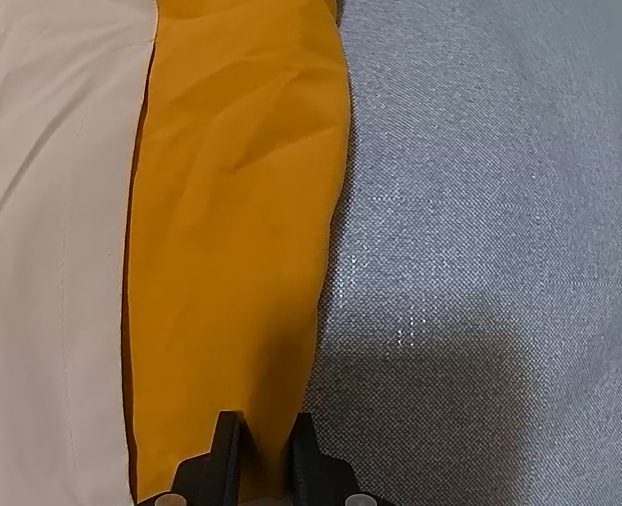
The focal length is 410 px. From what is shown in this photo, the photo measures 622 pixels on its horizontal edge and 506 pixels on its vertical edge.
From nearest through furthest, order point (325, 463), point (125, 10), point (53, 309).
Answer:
point (325, 463)
point (53, 309)
point (125, 10)

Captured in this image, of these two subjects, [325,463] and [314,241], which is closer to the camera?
[325,463]

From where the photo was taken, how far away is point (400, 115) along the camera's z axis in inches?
5.79

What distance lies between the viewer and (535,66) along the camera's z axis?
159 millimetres

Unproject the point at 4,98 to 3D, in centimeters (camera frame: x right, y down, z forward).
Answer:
(-12.3, -7.1, 12.9)

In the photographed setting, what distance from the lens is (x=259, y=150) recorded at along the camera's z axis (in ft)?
0.42

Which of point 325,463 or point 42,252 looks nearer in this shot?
point 325,463

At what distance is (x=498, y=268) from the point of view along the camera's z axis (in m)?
0.14

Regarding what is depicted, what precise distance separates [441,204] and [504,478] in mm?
101

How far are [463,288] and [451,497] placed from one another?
0.239 ft

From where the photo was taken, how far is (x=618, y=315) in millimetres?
137

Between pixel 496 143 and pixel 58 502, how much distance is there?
209 millimetres

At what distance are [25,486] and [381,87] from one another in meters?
0.20

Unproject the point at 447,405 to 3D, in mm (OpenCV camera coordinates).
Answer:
(47, 49, 126)

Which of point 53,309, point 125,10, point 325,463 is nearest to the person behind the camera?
point 325,463

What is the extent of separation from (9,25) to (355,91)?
0.555 ft

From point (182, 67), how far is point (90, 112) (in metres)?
0.04

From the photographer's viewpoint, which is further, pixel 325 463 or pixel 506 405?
pixel 506 405

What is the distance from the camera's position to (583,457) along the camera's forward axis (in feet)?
0.41

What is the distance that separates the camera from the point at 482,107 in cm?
15.1

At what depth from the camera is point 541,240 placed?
141 mm

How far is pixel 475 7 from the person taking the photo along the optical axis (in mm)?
164

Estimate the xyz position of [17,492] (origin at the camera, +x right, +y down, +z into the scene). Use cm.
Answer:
(-10.5, 8.3, 10.2)
